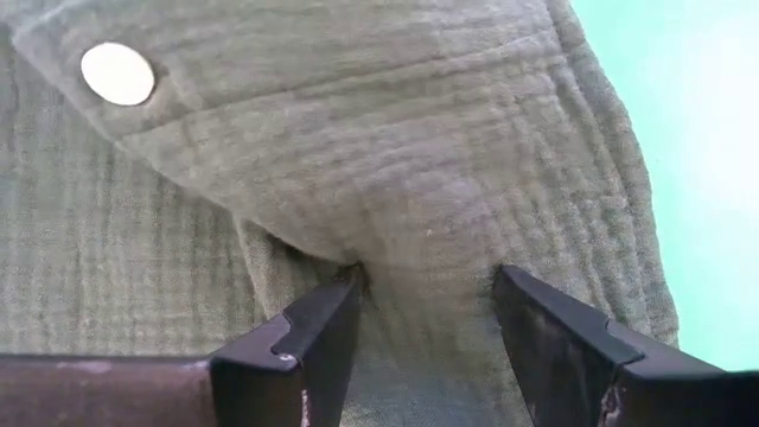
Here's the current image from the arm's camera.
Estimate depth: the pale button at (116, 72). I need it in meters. approximately 0.102 m
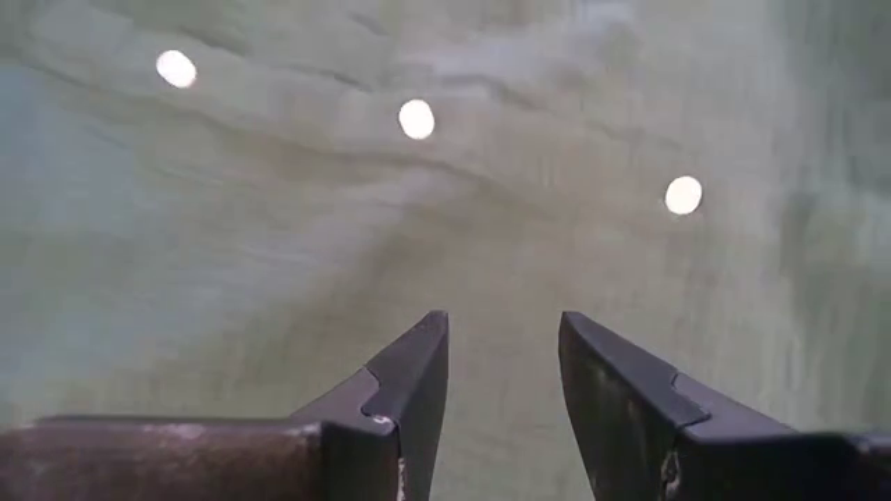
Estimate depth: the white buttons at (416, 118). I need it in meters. approximately 0.161 m
